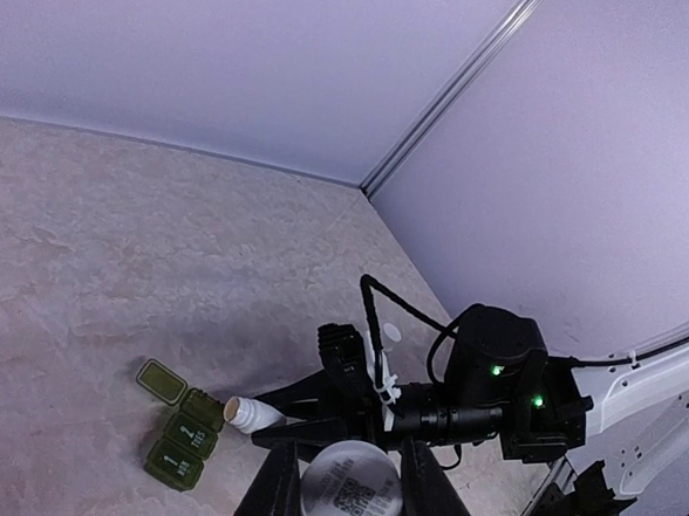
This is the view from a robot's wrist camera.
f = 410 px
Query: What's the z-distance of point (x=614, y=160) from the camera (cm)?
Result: 63
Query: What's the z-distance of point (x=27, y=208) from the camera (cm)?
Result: 35
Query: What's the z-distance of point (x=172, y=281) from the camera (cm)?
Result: 42
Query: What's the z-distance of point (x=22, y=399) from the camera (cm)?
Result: 24
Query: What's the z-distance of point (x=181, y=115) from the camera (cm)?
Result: 59
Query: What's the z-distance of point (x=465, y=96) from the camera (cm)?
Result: 84
